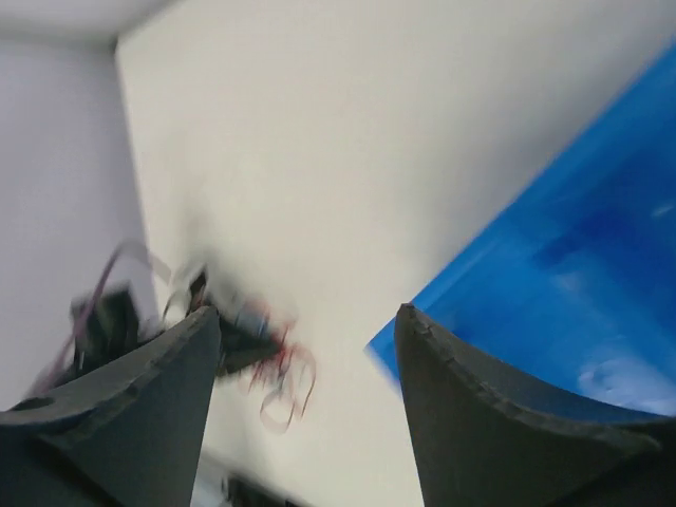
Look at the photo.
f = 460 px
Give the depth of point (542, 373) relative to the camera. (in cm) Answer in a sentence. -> The camera is 38.1 cm from point (542, 373).
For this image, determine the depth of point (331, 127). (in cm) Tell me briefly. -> Roughly 46.9 cm from the viewpoint.
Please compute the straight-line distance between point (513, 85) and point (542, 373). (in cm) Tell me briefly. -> Straight line: 23.2 cm.
